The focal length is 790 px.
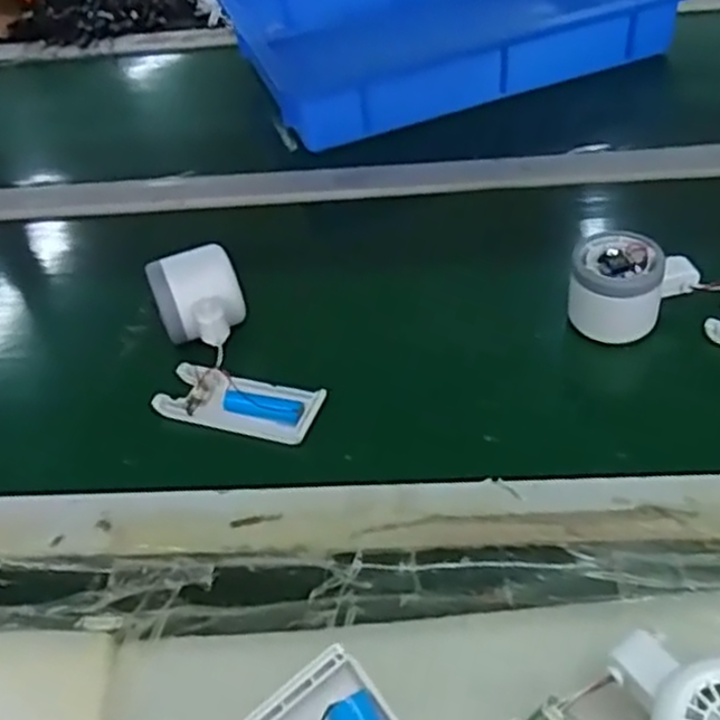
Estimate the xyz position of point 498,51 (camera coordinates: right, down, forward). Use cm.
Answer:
(13.1, -29.1, 72.8)

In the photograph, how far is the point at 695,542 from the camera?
0.394 metres

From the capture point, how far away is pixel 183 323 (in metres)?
0.533

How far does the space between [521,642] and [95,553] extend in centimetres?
23.2

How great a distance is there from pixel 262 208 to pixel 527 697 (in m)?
0.484

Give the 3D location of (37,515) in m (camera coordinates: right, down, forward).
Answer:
(-0.183, 0.089, 0.470)

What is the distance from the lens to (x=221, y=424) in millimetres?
498

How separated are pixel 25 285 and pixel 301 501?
0.767 m

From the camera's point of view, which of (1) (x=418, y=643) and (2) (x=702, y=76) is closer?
(1) (x=418, y=643)

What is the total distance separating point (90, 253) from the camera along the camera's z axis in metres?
1.083

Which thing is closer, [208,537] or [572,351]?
[208,537]

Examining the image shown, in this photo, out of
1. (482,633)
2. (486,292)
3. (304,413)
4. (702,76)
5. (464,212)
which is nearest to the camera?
(482,633)

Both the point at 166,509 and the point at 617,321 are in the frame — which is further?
the point at 617,321

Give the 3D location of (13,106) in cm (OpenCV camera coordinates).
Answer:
(-43.0, -31.7, 100.5)

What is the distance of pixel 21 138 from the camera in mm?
1029

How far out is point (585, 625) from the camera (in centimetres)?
37.1

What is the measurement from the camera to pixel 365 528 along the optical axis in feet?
1.412

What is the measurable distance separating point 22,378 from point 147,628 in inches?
31.60

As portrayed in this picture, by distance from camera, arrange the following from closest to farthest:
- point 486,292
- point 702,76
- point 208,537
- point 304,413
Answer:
point 208,537 < point 304,413 < point 486,292 < point 702,76

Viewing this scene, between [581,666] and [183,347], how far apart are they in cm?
33.5

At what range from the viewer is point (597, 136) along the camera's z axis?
796mm

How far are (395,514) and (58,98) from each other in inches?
32.64

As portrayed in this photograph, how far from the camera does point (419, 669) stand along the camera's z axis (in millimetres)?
374
